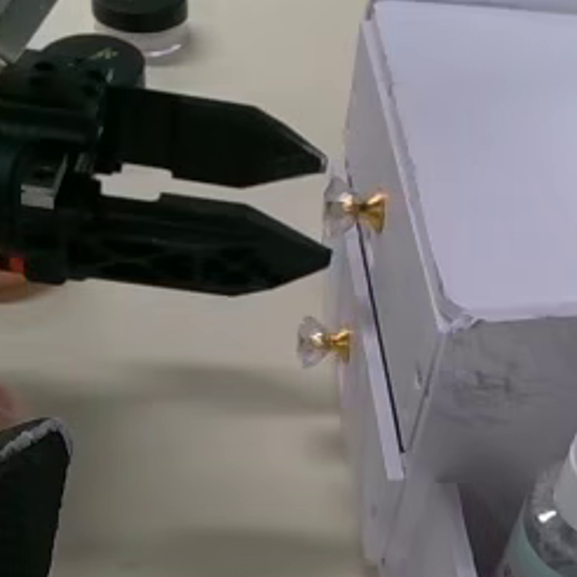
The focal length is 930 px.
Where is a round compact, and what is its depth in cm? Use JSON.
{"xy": [139, 1], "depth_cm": 48.6}
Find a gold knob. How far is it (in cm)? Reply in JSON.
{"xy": [315, 341], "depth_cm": 31.6}
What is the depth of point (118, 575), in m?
0.276
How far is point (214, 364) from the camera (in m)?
0.339
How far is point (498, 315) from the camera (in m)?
0.206
